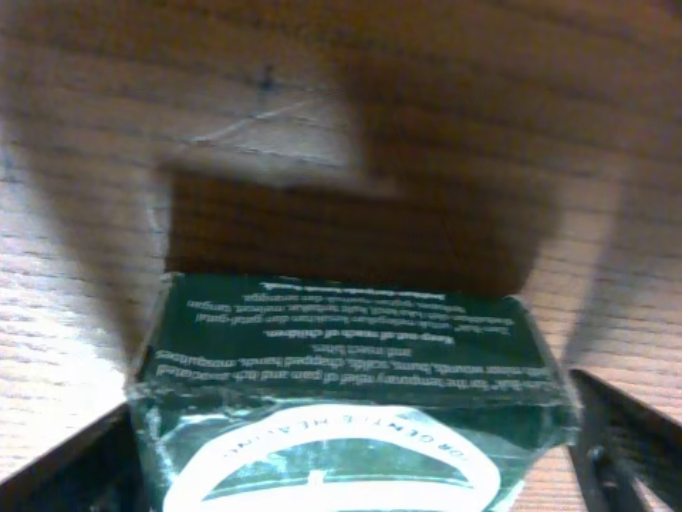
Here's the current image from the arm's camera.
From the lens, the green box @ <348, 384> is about 0.062 metres away.
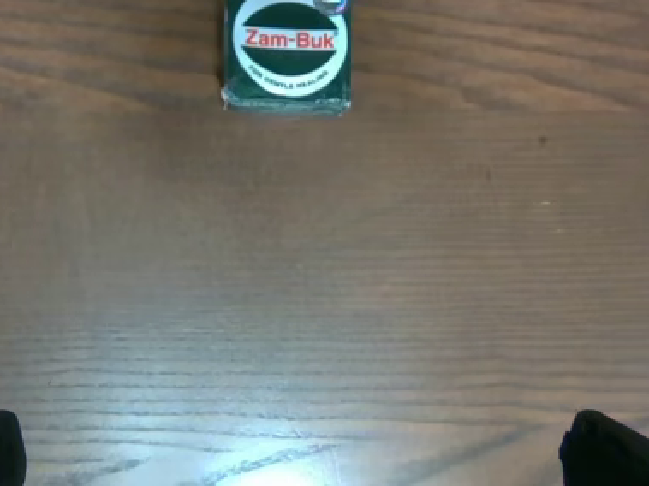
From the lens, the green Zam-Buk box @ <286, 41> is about 0.270 metres away.
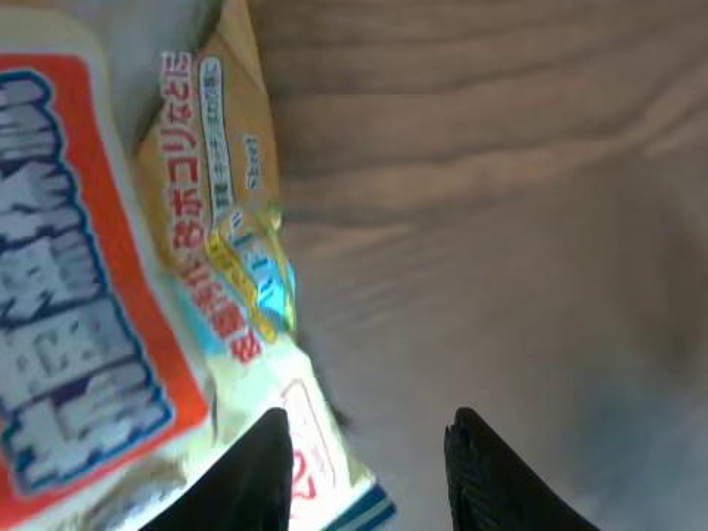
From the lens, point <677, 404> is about 0.280 metres away.
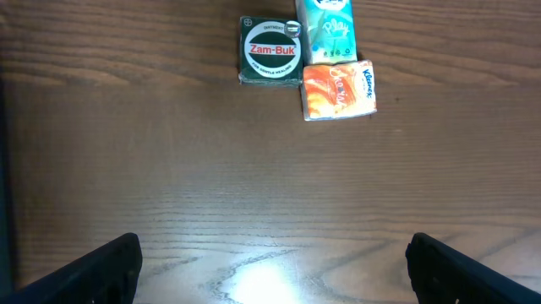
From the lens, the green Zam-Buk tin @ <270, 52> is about 0.270 metres away.
